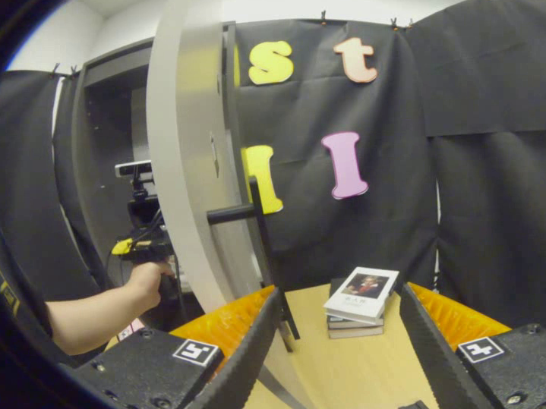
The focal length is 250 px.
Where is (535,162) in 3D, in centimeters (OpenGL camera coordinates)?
(86.2, 18.3, -47.5)

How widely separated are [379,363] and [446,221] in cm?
82.8

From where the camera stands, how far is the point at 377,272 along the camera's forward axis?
806mm

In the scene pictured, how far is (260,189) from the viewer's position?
0.978 m

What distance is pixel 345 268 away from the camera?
1.056 meters

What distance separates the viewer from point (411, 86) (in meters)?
0.906

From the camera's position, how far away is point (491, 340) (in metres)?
0.052

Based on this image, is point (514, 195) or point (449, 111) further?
point (449, 111)

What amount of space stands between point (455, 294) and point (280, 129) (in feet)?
4.176

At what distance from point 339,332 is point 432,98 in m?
1.135

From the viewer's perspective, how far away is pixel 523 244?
1.873 feet

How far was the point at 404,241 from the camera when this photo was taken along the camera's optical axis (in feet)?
3.450

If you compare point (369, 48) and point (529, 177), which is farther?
point (369, 48)

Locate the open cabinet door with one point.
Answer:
[184, 145]

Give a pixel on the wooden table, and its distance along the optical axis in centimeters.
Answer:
[341, 372], 51.2 centimeters

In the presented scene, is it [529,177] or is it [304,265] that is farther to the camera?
[304,265]

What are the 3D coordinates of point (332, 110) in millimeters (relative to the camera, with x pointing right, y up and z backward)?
(231, 445, -946)

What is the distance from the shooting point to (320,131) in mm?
959

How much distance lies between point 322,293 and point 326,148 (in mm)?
656
